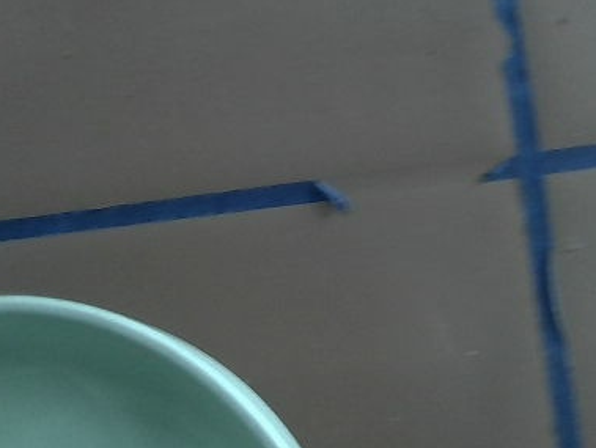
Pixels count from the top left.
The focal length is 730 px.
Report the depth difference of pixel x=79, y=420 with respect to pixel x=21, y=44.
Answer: -14.3 centimetres
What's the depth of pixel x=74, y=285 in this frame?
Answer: 33.1 centimetres
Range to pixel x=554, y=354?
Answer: 30.6 centimetres
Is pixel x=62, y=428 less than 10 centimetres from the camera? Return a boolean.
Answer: false
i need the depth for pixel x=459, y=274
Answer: 31.0 centimetres
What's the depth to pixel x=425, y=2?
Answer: 30.8 centimetres
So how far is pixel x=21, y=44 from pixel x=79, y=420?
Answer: 20.8 centimetres
